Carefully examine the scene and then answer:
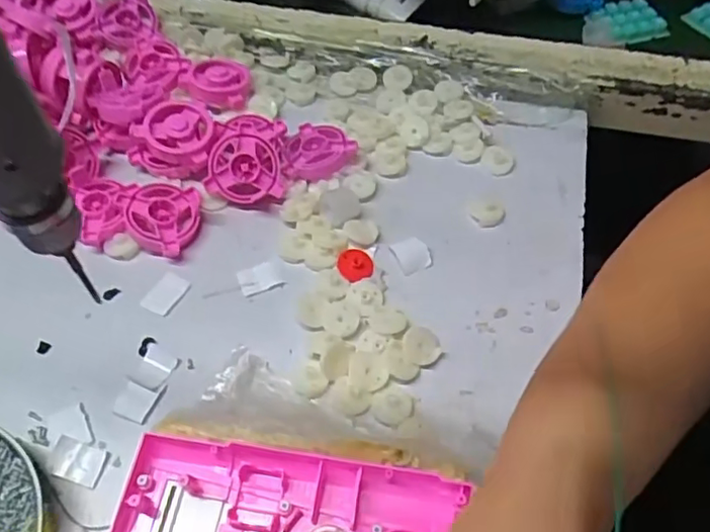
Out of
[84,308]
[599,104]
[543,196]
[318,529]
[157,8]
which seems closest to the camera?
[318,529]

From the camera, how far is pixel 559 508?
0.190 m

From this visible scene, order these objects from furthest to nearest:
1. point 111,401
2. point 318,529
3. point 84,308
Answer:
point 84,308 → point 111,401 → point 318,529

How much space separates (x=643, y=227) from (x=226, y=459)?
0.782ft

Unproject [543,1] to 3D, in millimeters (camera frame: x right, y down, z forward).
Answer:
(162, -227, 530)

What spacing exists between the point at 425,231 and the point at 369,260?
4.7 cm

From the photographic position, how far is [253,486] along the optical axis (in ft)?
0.987

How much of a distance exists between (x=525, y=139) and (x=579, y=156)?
41 millimetres

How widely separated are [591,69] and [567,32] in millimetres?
78

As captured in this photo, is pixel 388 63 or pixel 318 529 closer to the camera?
pixel 318 529

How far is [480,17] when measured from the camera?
51.5 cm

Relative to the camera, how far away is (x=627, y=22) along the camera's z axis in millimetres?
530

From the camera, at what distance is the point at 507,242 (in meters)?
0.422

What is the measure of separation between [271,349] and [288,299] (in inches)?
1.33

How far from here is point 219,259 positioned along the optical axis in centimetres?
41.3

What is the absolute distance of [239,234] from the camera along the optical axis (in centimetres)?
42.7

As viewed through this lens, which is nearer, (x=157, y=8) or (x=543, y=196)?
(x=543, y=196)

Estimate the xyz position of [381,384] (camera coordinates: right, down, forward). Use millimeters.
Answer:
(16, 69, 360)

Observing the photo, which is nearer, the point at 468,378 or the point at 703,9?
the point at 468,378

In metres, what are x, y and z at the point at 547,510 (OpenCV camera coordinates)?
(0.059, 0.075, 0.191)

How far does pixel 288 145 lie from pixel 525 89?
0.630 feet

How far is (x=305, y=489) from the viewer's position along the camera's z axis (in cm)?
29.8

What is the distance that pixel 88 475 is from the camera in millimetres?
337
